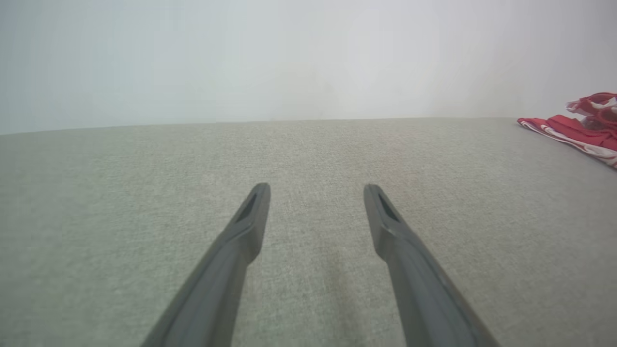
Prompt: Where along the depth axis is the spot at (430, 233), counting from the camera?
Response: 0.165 metres.

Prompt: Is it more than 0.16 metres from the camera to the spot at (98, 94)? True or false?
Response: True.

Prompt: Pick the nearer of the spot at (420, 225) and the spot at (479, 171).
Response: The spot at (420, 225).

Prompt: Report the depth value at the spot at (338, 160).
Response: 0.232 metres.

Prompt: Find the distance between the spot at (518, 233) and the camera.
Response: 0.173 metres.

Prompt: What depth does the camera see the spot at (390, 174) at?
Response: 0.218 metres.

